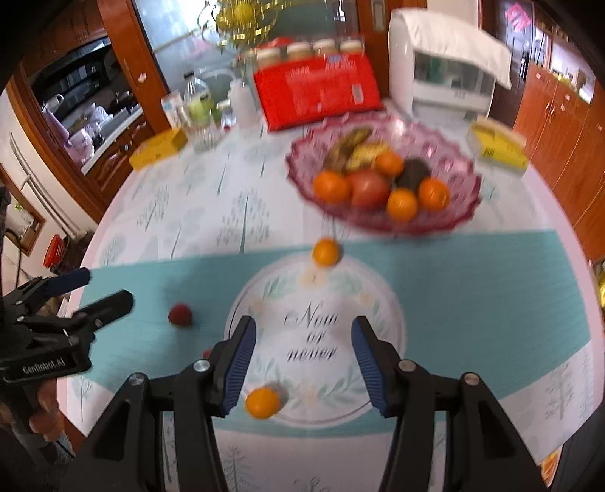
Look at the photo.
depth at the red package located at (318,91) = 16.0 inches
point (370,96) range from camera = 17.0 inches
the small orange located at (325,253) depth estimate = 10.3 inches
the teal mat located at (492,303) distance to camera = 8.6 inches
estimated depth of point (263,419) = 7.3 inches
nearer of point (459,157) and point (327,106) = point (459,157)
